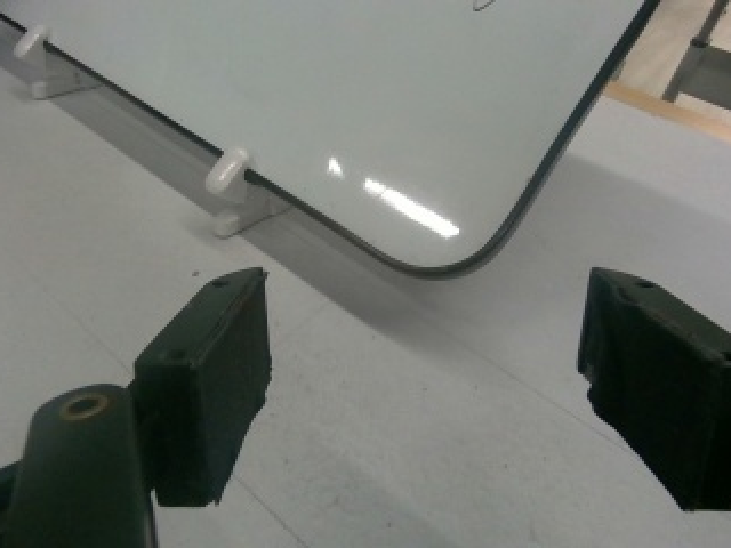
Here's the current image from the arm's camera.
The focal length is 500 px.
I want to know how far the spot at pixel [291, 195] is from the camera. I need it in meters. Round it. It's 0.20 m away.
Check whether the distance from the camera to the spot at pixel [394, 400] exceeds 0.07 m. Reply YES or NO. YES.
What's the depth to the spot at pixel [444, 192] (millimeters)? Around 181 mm.
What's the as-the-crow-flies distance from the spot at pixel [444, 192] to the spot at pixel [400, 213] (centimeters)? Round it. Roughly 2 cm.
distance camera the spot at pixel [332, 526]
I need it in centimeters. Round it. Around 14 cm.
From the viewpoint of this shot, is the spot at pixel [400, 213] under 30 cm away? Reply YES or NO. YES.
